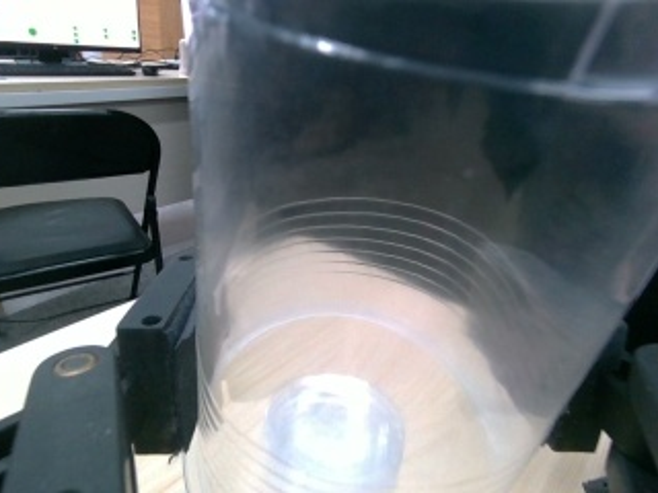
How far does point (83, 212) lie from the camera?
1215 millimetres

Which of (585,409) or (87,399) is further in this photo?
(585,409)

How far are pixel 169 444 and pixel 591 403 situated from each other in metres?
0.07

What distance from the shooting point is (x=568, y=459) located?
0.38 m

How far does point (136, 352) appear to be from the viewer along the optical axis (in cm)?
6.9

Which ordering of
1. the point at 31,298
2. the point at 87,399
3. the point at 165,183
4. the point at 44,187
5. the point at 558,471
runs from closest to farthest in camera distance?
the point at 87,399 → the point at 558,471 → the point at 44,187 → the point at 31,298 → the point at 165,183

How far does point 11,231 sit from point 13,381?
2.904 ft

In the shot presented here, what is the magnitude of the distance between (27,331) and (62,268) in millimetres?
514

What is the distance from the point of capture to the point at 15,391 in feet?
1.21

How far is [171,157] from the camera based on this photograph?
5.560 feet

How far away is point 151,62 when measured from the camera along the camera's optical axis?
1632 millimetres

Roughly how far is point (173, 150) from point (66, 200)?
501 millimetres

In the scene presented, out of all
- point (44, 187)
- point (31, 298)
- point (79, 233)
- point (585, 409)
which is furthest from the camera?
point (31, 298)

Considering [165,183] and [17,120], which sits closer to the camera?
[17,120]

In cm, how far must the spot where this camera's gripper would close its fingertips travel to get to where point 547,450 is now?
36.7

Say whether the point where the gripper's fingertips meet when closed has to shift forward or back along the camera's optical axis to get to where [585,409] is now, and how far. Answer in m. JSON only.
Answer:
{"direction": "back", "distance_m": 0.034}

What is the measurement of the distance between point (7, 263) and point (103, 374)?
1128 millimetres

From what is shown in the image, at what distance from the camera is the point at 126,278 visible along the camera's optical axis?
164.7cm

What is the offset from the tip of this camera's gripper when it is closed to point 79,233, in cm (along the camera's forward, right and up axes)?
(99.0, -64.2, 4.2)

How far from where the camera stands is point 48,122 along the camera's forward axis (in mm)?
861

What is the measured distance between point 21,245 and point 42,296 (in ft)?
1.85

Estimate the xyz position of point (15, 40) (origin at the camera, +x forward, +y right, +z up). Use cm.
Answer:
(134.0, -98.4, 64.9)

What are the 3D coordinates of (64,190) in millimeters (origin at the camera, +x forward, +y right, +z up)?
(1344, -824, 176)

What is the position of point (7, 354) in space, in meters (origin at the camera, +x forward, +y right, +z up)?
(0.407, -0.307, -0.103)

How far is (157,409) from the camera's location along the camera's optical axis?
0.237ft

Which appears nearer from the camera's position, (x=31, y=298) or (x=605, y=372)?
(x=605, y=372)

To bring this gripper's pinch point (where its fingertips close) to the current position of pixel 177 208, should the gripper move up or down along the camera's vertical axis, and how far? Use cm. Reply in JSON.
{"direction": "up", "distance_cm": 16.6}
